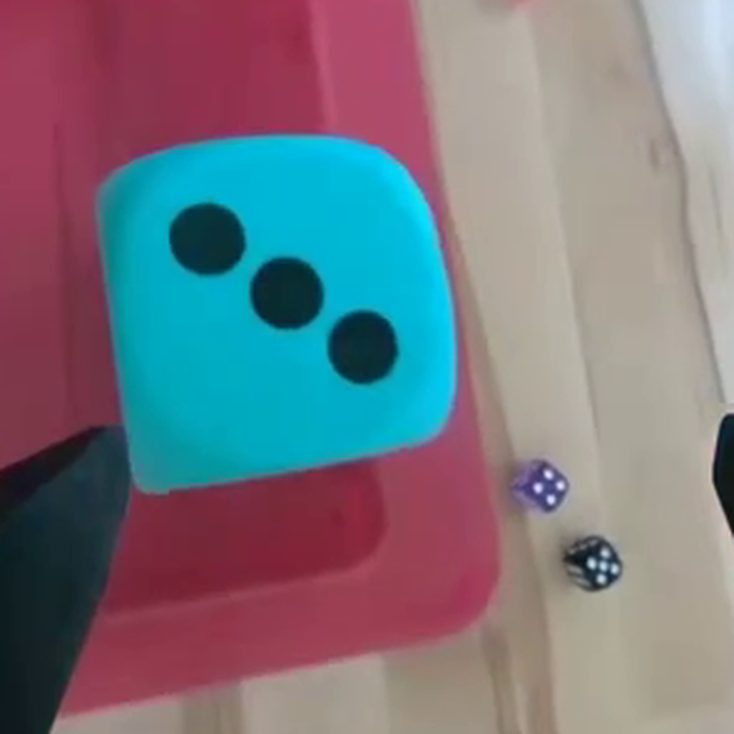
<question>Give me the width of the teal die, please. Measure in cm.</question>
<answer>8</answer>
